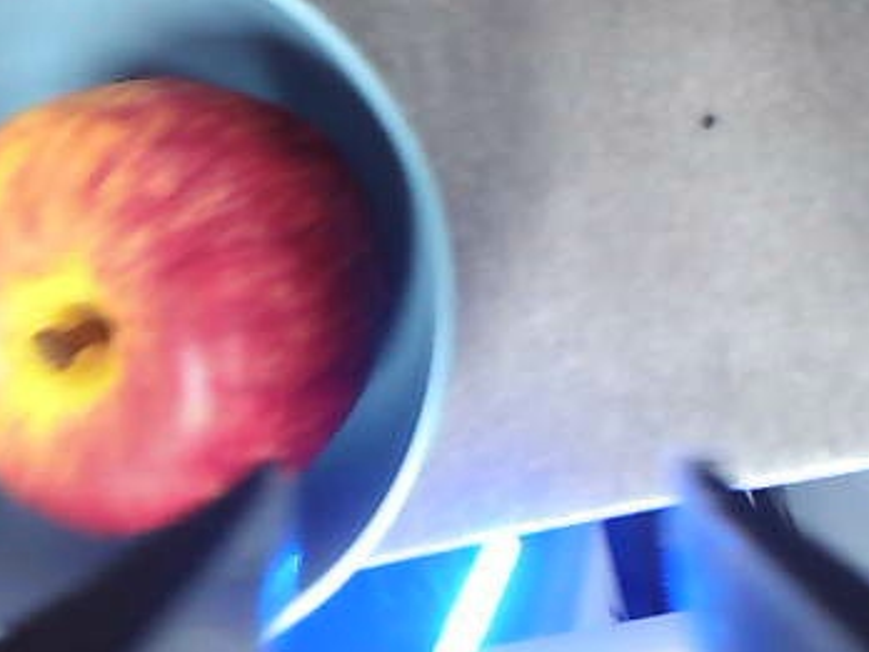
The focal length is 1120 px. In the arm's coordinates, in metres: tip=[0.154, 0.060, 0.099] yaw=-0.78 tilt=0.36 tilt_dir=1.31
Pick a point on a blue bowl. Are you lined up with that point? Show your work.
Blue bowl: pixel (23, 16)
Going straight down, the gripper lands at: (573, 367)
Gap right in the image ~ -0.094 m
Gap up in the image ~ 0.066 m
Image right, in the arm's axes = (cos(yaw), sin(yaw)) = (cos(-0.78), sin(-0.78)) = (0.711, -0.703)
Image up, in the arm's axes = (-sin(yaw), cos(yaw)) = (0.703, 0.711)
Move = gap right * image right + gap up * image up = -0.094 * (0.711, -0.703) + 0.066 * (0.703, 0.711) = (-0.020, 0.113) m
Goal = tip + move = (0.154, 0.060) + (-0.020, 0.113) = (0.134, 0.173) m
Distance to move = sqrt((-0.020)**2 + 0.113**2) = 0.115 m
Lined up (within 0.02 m)? 0.115 >= 0.02, so no
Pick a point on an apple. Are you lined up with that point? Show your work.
Apple: pixel (146, 283)
Going straight down, the gripper lands at: (573, 367)
Gap right in the image ~ -0.056 m
Gap up in the image ~ 0.021 m
Image right, in the arm's axes = (cos(yaw), sin(yaw)) = (cos(-0.78), sin(-0.78)) = (0.711, -0.703)
Image up, in the arm's axes = (-sin(yaw), cos(yaw)) = (0.703, 0.711)
Move = gap right * image right + gap up * image up = -0.056 * (0.711, -0.703) + 0.021 * (0.703, 0.711) = (-0.025, 0.054) m
Goal = tip + move = (0.154, 0.060) + (-0.025, 0.054) = (0.129, 0.114) m
Distance to move = sqrt((-0.025)**2 + 0.054**2) = 0.060 m
Lined up (within 0.02 m)? 0.060 >= 0.02, so no
